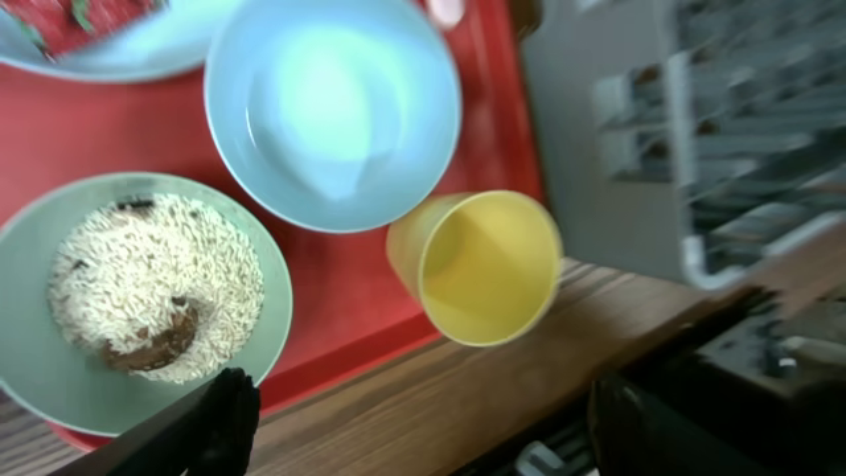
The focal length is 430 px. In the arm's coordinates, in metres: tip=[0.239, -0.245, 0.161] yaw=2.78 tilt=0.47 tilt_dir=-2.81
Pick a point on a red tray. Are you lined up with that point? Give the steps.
Red tray: pixel (81, 130)
Going straight down, the gripper lands at: (317, 252)
Offset right in the picture ≈ -0.108 m
Offset up in the picture ≈ 0.066 m
Picture right, in the arm's axes = (cos(yaw), sin(yaw)) = (cos(2.78), sin(2.78)) = (-0.935, 0.354)
Picture up, in the arm's axes = (-sin(yaw), cos(yaw)) = (-0.354, -0.935)
Move = offset right · picture right + offset up · picture up = -0.108 · (-0.935, 0.354) + 0.066 · (-0.354, -0.935) = (0.078, -0.100) m
Goal = tip + move = (0.239, -0.245) + (0.078, -0.100) = (0.317, -0.345) m
Distance to move = √(0.078² + (-0.100)²) = 0.127 m
Lined up (within 0.02 m)? 0.127 ≥ 0.02, so no
